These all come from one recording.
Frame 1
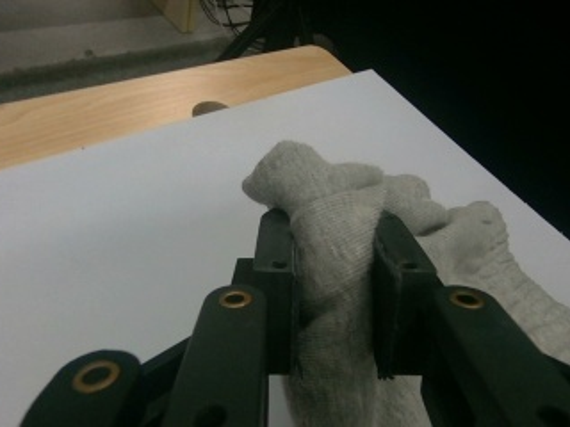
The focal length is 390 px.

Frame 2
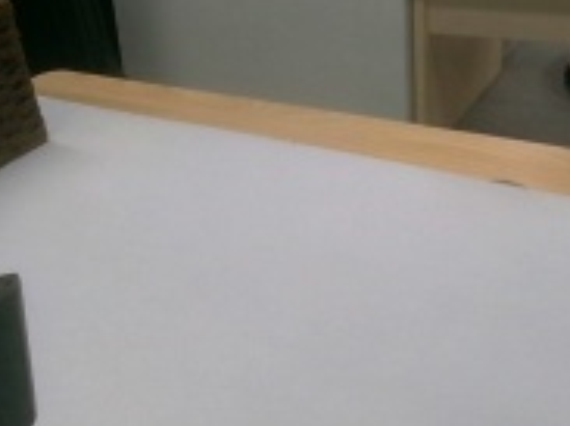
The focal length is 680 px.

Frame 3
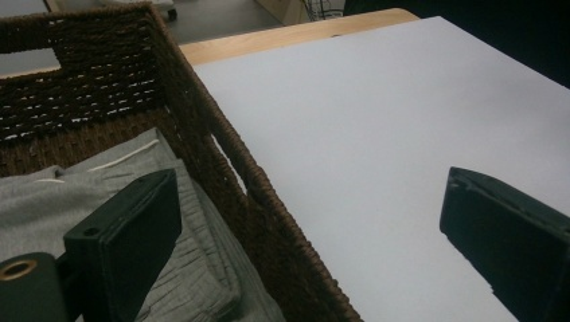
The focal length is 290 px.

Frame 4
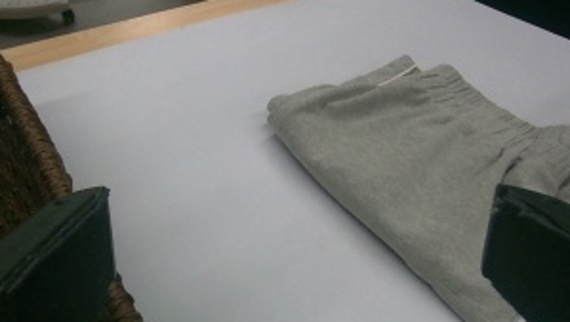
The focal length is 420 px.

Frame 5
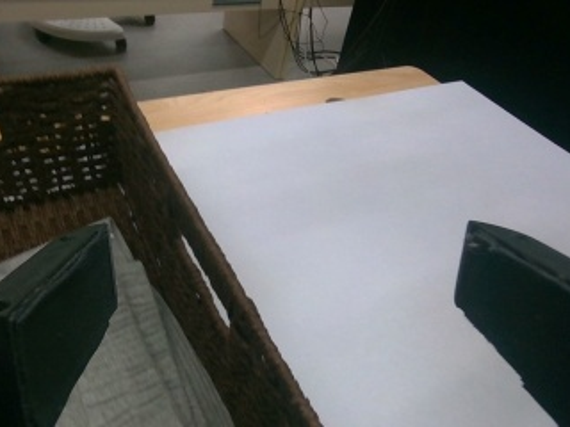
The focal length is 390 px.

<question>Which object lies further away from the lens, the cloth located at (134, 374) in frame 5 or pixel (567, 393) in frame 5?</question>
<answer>Comparing pixel (567, 393) in frame 5 and the cloth located at (134, 374) in frame 5, the more distant object is the cloth located at (134, 374) in frame 5.</answer>
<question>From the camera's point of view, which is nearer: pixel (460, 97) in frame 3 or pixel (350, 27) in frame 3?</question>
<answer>Of pixel (460, 97) in frame 3 and pixel (350, 27) in frame 3, the lower depth value goes to pixel (460, 97) in frame 3.</answer>
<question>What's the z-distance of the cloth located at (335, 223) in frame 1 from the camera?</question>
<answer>The cloth located at (335, 223) in frame 1 sits 9.0 cm from the camera.</answer>
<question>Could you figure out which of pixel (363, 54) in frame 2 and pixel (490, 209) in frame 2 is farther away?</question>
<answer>Measured from the camera, the farther of pixel (363, 54) in frame 2 and pixel (490, 209) in frame 2 is pixel (363, 54) in frame 2.</answer>
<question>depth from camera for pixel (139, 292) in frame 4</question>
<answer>Measured from the camera, pixel (139, 292) in frame 4 is 24.5 cm away.</answer>
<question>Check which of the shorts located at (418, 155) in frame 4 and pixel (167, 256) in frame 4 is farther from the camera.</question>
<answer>Comparing the shorts located at (418, 155) in frame 4 with pixel (167, 256) in frame 4, the object at greater depth is the shorts located at (418, 155) in frame 4.</answer>
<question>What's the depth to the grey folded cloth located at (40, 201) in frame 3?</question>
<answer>The estimated depth of the grey folded cloth located at (40, 201) in frame 3 from the camera is 21.0 cm.</answer>
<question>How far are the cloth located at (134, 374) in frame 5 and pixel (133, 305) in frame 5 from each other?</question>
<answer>From the cloth located at (134, 374) in frame 5 to pixel (133, 305) in frame 5 it is 4.9 cm.</answer>
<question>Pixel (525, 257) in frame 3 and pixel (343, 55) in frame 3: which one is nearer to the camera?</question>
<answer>Weighing pixel (525, 257) in frame 3 against pixel (343, 55) in frame 3 for camera distance, the nearer is pixel (525, 257) in frame 3.</answer>
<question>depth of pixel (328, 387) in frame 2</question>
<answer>Pixel (328, 387) in frame 2 has a depth from the camera of 30.0 cm.</answer>
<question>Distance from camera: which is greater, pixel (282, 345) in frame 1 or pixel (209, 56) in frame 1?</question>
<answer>Between pixel (282, 345) in frame 1 and pixel (209, 56) in frame 1, the one lying at greater depth is pixel (209, 56) in frame 1.</answer>
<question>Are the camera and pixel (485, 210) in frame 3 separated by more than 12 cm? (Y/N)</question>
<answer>N</answer>
